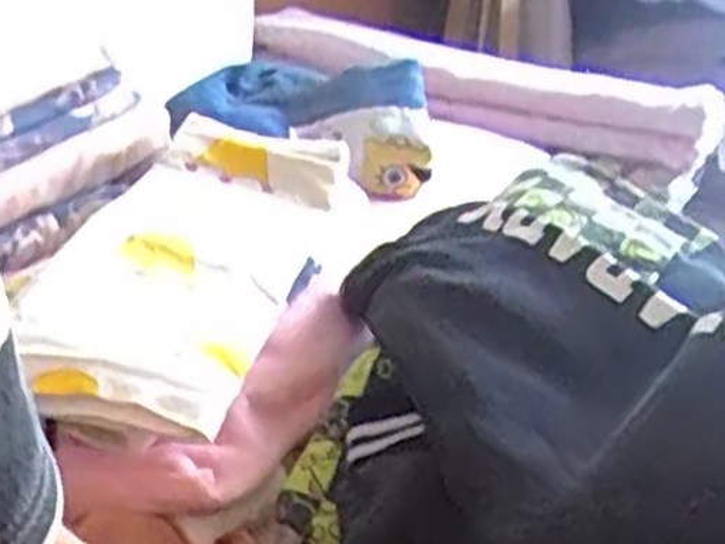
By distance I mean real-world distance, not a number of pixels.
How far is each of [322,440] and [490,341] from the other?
0.332 feet

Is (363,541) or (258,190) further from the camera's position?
(258,190)

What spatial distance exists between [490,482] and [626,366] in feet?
0.299

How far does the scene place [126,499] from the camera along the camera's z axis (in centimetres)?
49.8

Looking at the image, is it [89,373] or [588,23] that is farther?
[588,23]

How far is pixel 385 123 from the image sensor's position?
2.777ft

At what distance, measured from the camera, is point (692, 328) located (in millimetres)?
461

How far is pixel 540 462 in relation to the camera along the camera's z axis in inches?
17.41

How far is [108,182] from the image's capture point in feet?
2.338

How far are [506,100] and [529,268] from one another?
684 millimetres

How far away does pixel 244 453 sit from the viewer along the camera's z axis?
536 millimetres

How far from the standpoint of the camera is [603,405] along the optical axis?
0.463 metres

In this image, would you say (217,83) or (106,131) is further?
(217,83)

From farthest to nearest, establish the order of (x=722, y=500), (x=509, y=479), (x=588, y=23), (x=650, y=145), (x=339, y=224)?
(x=588, y=23)
(x=650, y=145)
(x=339, y=224)
(x=722, y=500)
(x=509, y=479)

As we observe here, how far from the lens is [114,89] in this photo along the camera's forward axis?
741 millimetres

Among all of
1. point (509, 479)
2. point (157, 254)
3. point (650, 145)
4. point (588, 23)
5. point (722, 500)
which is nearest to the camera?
point (509, 479)

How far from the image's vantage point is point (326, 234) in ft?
2.227

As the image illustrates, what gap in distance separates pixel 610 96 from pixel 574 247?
2.241 ft

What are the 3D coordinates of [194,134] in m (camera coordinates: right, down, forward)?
(-0.119, -0.097, 0.708)

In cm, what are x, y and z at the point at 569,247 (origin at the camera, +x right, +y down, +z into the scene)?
(11.2, -1.4, 54.8)

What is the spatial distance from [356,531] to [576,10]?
1.507m

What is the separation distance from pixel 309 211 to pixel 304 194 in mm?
13

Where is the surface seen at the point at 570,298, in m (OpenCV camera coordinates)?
(0.110, 0.014, 0.533)
